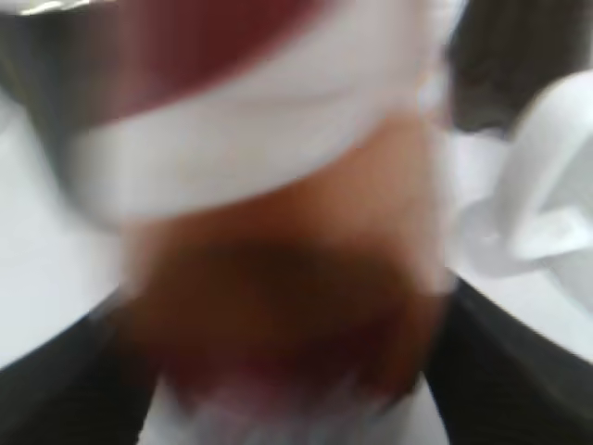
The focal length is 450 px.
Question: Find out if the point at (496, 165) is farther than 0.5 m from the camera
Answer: No

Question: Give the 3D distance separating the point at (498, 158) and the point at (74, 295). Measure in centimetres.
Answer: 18.8 cm

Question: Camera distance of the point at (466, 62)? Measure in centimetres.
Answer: 21.3 cm

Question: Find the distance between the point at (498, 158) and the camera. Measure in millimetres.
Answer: 213 mm

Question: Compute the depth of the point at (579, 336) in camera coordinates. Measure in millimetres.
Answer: 149 mm

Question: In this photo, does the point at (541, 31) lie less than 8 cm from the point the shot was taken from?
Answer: No

